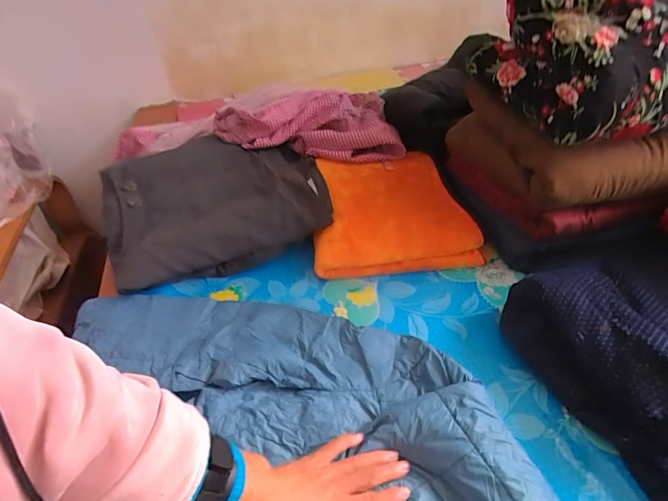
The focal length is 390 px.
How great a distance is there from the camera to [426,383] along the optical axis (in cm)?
51.0

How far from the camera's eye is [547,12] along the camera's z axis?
0.497 meters

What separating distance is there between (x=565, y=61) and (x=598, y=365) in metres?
0.375

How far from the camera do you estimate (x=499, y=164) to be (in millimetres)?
659

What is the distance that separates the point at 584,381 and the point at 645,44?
0.404 m

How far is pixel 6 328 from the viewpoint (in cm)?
24.9

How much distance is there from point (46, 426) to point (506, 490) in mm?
408

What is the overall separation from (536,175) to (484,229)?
0.578ft

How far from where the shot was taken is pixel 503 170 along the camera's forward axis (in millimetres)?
649

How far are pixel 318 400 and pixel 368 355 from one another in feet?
0.309

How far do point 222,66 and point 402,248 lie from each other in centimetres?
88.8

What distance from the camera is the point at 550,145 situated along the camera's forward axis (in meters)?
0.528

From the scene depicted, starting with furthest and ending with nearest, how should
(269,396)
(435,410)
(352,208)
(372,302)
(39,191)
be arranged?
(39,191) > (352,208) > (372,302) > (269,396) > (435,410)

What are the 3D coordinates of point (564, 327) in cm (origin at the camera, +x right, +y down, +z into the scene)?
(29.2, 9.8, 48.7)

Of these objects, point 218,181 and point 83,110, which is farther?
point 83,110

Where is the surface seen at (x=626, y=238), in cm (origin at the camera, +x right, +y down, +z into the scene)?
(45.6, -1.8, 60.0)

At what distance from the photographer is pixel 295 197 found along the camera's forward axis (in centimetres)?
71.2

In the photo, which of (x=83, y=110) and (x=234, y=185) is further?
(x=83, y=110)

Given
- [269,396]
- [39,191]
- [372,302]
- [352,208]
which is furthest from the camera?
[39,191]

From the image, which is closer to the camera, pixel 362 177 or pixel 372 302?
pixel 372 302

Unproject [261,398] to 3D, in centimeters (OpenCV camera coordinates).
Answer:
(-9.9, 19.9, 52.0)

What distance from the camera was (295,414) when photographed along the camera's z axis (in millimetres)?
490

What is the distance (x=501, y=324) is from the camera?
575 millimetres
